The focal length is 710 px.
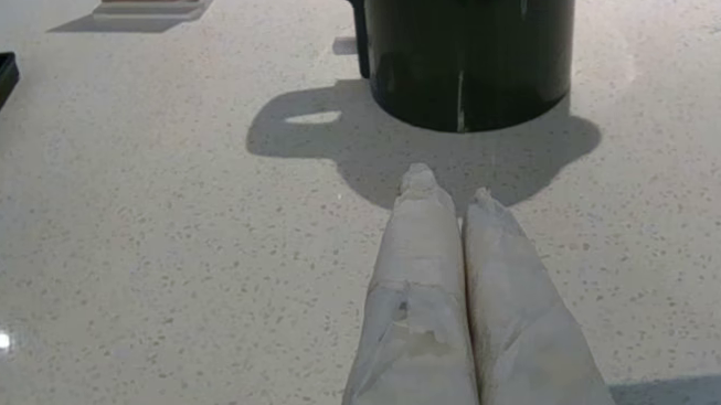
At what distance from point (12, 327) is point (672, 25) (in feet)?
1.573

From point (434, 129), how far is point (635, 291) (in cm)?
17.2

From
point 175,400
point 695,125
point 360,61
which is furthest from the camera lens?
point 360,61

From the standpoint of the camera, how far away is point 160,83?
1.802ft

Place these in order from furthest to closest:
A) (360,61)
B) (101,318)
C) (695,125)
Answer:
1. (360,61)
2. (695,125)
3. (101,318)

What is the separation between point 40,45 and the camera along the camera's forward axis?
24.34 inches

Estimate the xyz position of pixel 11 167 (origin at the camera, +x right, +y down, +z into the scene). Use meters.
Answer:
(-0.228, -0.022, 0.484)

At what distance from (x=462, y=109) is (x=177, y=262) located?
19.2 cm

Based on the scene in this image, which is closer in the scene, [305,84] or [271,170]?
[271,170]

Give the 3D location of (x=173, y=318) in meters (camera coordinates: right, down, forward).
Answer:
(-0.094, 0.059, 0.362)

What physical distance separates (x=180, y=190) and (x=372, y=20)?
0.157m

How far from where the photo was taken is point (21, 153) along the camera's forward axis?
0.495 m

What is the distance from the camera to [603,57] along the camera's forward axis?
507mm

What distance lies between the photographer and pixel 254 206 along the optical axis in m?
0.424

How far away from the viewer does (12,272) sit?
1.325 feet

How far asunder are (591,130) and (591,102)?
32 mm

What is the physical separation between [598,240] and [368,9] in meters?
0.200

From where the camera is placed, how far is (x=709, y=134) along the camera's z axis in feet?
1.402

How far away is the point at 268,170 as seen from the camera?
44.9 cm

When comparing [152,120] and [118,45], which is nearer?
[152,120]

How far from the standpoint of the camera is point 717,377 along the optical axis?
0.999ft

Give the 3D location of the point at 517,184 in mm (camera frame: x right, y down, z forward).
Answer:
(91, -10, 411)

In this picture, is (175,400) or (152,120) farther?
(152,120)
